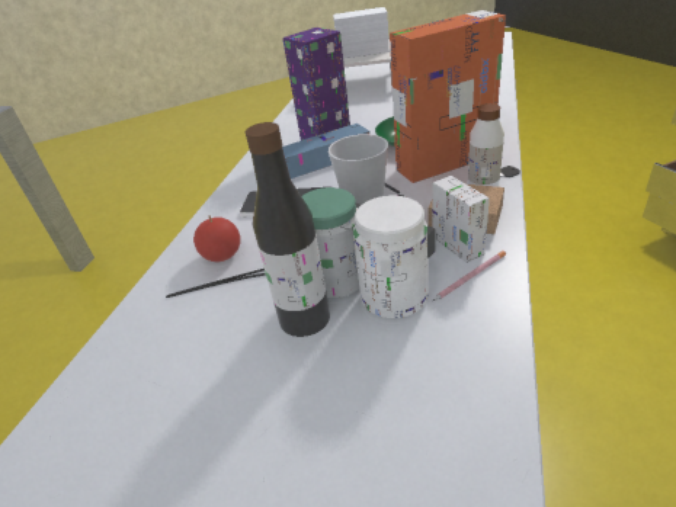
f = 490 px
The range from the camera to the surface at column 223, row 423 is 46.1 cm.
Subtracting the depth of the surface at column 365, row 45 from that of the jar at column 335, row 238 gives -57.1 cm.
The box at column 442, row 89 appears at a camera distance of 71.5 cm.
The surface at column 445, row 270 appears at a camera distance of 60.2 cm.
